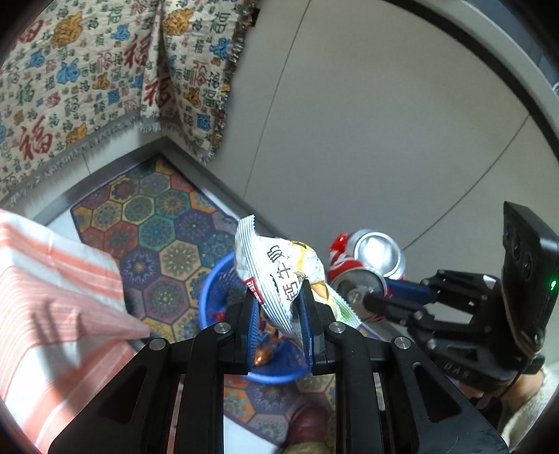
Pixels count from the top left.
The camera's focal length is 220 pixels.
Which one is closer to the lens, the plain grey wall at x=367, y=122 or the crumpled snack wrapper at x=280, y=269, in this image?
the crumpled snack wrapper
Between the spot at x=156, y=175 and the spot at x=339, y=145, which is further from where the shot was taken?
the spot at x=156, y=175
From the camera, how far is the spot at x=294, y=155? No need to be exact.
48 cm
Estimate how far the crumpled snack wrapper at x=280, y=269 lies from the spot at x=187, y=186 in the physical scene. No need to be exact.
82 cm
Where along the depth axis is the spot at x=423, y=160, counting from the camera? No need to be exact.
30 cm
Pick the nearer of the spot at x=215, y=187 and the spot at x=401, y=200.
the spot at x=401, y=200
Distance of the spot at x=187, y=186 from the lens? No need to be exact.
81 cm
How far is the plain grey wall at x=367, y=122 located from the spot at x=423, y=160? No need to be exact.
12 cm
